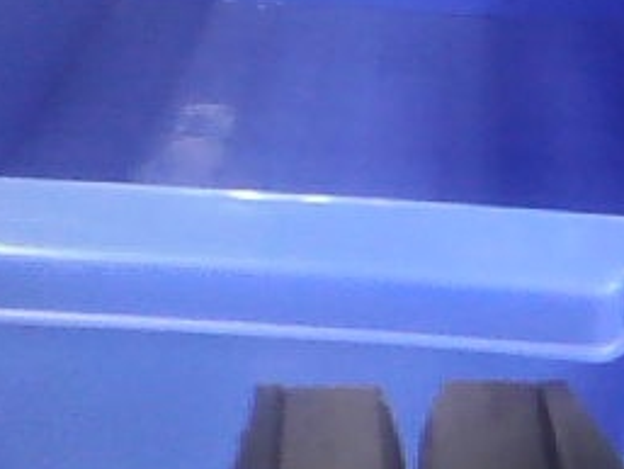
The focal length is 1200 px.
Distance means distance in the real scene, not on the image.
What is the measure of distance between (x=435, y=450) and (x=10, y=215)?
0.128 meters

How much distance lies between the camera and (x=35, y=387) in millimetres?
233

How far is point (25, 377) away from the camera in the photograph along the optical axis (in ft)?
0.759

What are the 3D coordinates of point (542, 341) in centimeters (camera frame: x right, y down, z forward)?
(3.8, 1.8, 20.1)

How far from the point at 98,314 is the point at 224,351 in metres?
0.026

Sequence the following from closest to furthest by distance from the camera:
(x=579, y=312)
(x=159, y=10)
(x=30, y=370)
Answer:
(x=579, y=312) → (x=30, y=370) → (x=159, y=10)

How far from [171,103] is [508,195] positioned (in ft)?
0.565

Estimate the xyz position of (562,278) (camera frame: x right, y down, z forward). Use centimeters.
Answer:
(4.1, 0.7, 19.5)

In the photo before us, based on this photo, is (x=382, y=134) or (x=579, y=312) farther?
(x=382, y=134)

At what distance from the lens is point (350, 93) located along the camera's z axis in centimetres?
58.8

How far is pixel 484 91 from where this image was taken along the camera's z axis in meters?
0.587

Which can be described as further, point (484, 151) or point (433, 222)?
point (484, 151)

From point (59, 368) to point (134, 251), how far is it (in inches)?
1.53

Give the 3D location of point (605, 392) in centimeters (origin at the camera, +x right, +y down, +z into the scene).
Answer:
(5.4, 2.9, 22.0)

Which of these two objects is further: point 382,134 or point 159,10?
point 159,10

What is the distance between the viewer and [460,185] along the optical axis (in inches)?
20.39

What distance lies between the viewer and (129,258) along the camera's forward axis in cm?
20.1

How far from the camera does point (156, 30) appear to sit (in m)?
0.641

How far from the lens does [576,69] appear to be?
0.604 meters

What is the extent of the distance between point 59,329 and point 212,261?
0.038 meters

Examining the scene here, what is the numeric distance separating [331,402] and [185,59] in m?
0.526

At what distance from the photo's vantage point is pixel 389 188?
517 mm

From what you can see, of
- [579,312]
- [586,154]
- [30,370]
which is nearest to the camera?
[579,312]
